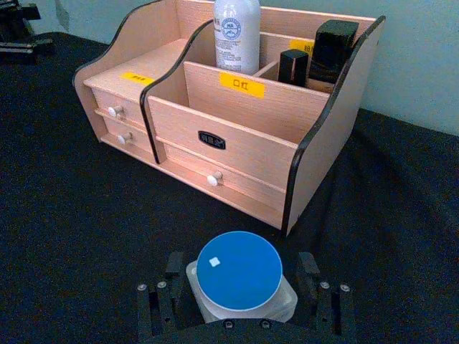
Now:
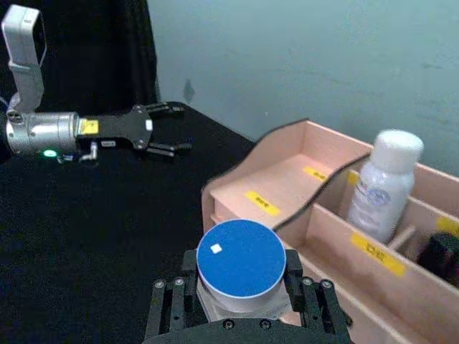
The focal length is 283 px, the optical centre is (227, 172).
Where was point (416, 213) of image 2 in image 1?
[272, 45]
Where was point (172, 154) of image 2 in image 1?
[31, 51]
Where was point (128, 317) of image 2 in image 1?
[23, 218]
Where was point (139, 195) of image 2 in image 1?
[20, 121]
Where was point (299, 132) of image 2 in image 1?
[171, 12]
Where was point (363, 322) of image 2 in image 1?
[231, 135]
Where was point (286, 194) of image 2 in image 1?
[164, 68]
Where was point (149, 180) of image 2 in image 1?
[30, 106]
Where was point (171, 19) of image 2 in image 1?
out of view
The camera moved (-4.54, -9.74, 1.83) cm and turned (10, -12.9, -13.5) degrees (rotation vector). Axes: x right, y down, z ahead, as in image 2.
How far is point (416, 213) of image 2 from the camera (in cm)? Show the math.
In image 1: (272, 45)
Lens distortion: small
Without the rotation = (272, 45) rotated by (-10, 12.9, 13.5) degrees = (360, 115)
Disparity in y = 115 − 213 = -98 px
Pixels from centre = 115 − 172 = -57 px
Depth = (focal length × move down − pixels from centre × move ahead) ÷ disparity = (283 × (-9.74) − (-57) × 1.83) ÷ (-98) = (-2756.42 − (-104.31)) ÷ (-98) = -2652.11 ÷ (-98) = 27.1 cm
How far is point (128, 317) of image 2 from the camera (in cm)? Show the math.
In image 1: (23, 218)
Lens distortion: small
Without the rotation = (23, 218) rotated by (-10, 12.9, 13.5) degrees = (93, 223)
Disparity in y = 223 − 317 = -94 px
Pixels from centre = 223 − 172 = 51 px
Depth = (focal length × move down − pixels from centre × move ahead) ÷ disparity = (283 × (-9.74) − 51 × 1.83) ÷ (-94) = (-2756.42 − 93.33) ÷ (-94) = -2849.75 ÷ (-94) = 30.3 cm
